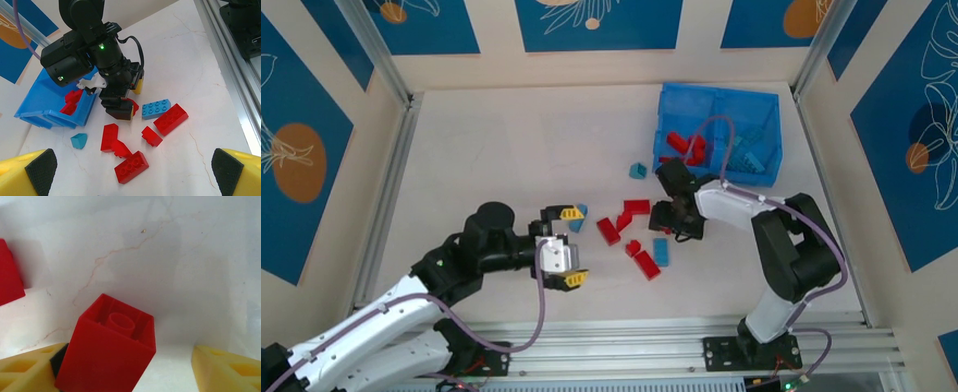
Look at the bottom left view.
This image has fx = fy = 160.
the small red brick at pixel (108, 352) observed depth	6.2 cm
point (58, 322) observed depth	9.6 cm
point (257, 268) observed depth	7.5 cm
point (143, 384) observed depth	10.2 cm
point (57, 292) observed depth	9.1 cm
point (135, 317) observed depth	8.6 cm
